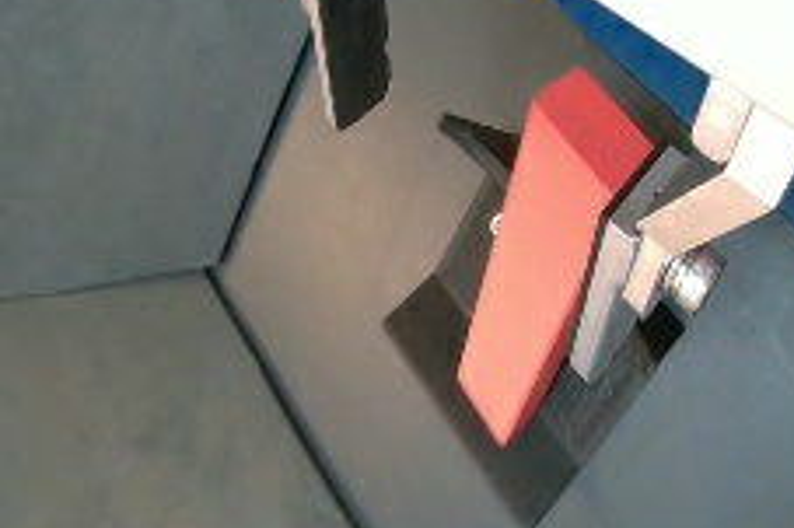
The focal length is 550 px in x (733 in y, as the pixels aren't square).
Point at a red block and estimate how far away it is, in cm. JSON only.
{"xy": [578, 152], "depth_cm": 17.2}
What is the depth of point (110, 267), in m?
0.437
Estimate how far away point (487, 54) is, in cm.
30.8
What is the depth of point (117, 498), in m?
0.386
